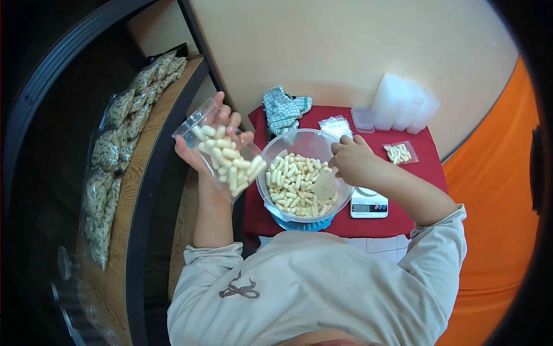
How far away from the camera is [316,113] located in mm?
656

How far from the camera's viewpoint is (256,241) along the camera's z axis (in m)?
0.575

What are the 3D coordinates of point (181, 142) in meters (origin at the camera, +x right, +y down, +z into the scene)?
(-0.126, -0.038, 0.218)

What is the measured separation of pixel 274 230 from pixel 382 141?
0.508m

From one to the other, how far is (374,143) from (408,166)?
16.8cm

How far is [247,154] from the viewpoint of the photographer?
0.291 m

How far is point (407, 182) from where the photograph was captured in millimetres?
221

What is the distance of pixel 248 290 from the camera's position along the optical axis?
0.206 m

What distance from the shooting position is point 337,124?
0.598 meters

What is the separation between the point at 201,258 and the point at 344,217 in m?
0.406

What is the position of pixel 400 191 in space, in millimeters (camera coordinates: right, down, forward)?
(200, 34, 226)

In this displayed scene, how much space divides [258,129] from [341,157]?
16.64 inches

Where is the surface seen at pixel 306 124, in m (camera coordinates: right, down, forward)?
(0.120, -0.167, 0.622)

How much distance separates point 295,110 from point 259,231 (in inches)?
16.87

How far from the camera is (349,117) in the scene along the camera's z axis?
24.84 inches

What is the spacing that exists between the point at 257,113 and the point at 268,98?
0.271 ft

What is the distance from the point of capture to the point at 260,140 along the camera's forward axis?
63.3 cm

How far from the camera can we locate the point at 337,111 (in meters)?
0.649
